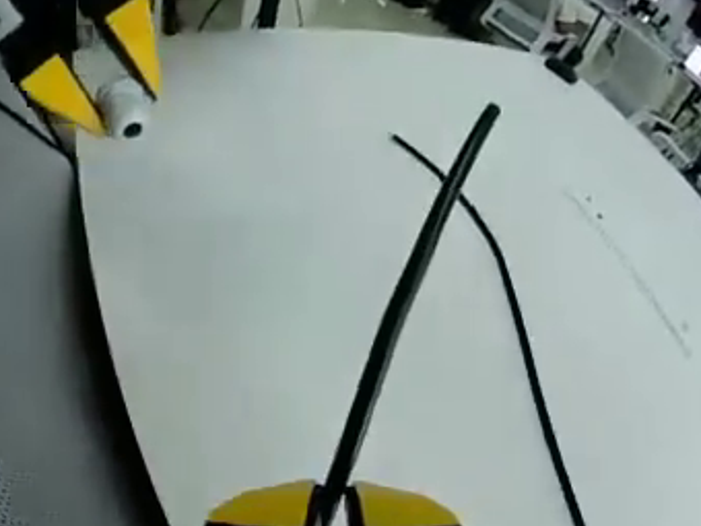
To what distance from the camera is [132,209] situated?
12.92 inches

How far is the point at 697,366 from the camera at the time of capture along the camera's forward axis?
0.409 metres

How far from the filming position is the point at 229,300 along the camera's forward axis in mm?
302

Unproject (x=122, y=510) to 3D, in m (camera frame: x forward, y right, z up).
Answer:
(0.194, -0.130, -0.139)

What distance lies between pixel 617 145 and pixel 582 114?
0.326 feet

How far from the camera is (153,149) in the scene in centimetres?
37.9

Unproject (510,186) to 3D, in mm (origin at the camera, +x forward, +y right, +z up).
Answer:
(499, 193, 95)

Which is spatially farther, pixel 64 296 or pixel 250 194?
pixel 250 194

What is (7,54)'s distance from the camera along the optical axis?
121mm

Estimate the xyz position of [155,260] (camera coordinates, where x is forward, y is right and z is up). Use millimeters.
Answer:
(305, -146, 3)

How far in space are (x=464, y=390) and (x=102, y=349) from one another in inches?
10.32

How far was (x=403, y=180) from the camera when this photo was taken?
443 millimetres

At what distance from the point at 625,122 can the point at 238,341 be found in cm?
108.1

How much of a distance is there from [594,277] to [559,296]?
3.18 inches

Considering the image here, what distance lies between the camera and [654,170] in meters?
0.763

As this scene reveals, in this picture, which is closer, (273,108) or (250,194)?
(250,194)

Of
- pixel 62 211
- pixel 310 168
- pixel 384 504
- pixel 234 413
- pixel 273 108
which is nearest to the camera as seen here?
pixel 384 504

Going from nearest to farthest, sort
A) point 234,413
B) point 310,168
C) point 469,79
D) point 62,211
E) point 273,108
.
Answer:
1. point 234,413
2. point 62,211
3. point 310,168
4. point 273,108
5. point 469,79

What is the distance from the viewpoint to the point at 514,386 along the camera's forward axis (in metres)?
0.320

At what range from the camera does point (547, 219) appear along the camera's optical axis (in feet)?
1.580

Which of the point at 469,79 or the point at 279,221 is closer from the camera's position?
the point at 279,221

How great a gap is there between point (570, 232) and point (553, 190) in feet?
0.252

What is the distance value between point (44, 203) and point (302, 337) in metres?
0.241
